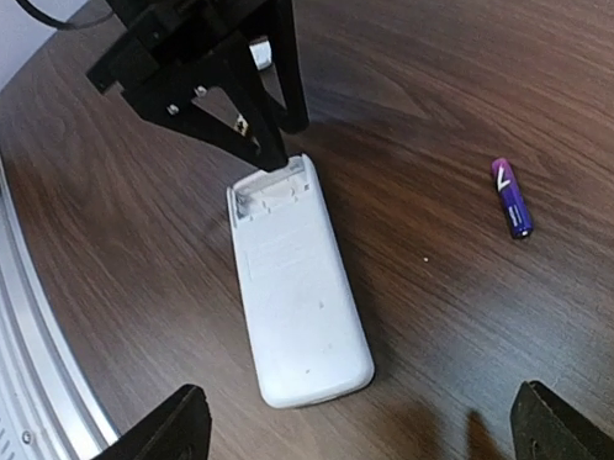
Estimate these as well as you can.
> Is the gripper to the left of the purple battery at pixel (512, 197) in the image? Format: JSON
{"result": true}
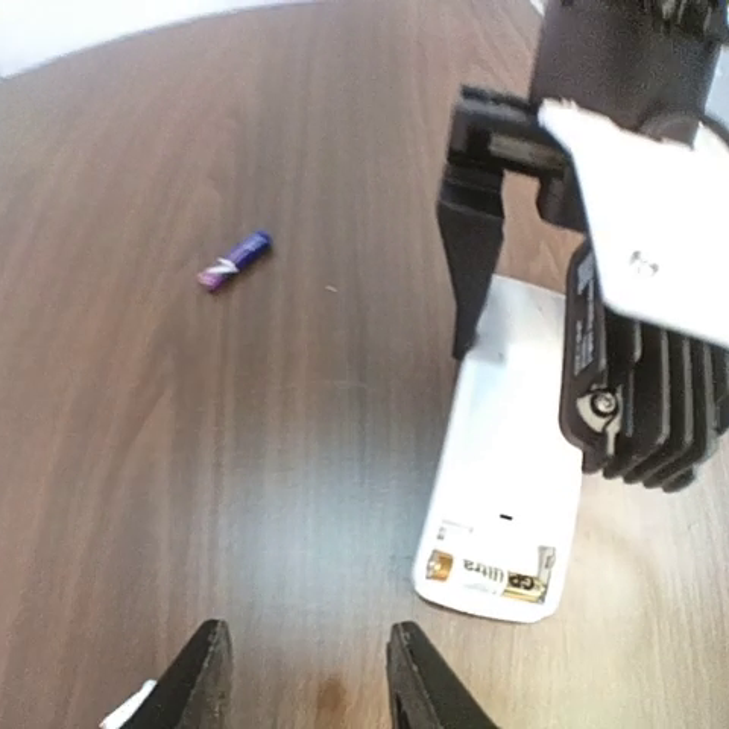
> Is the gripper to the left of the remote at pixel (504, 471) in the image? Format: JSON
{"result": true}
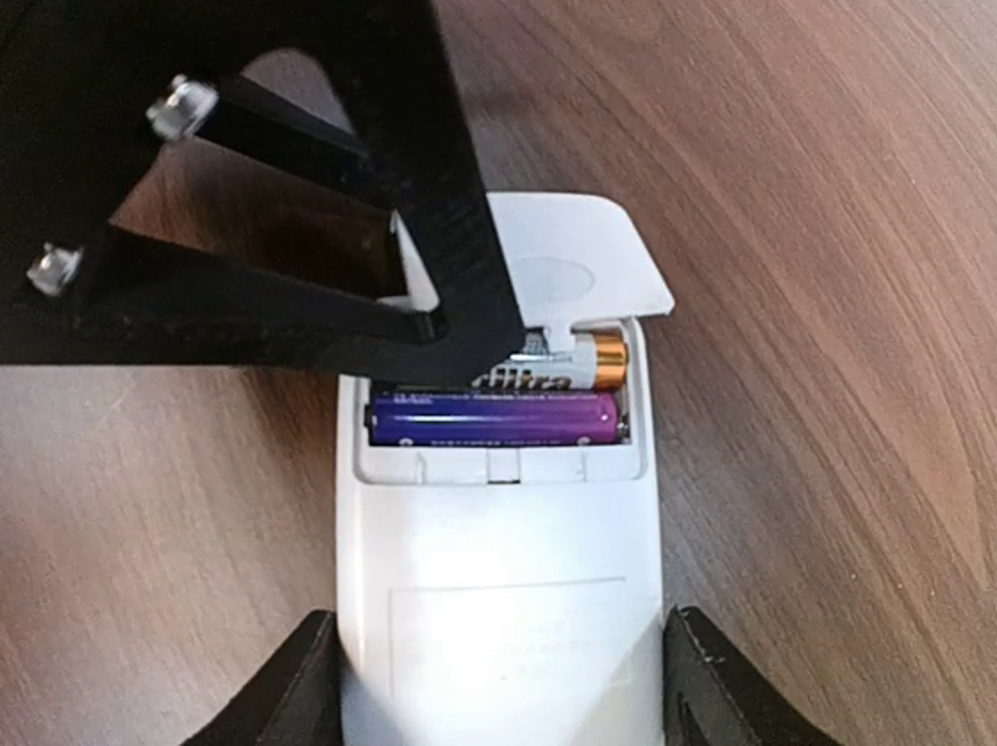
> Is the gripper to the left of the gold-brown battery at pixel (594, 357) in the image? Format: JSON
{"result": true}
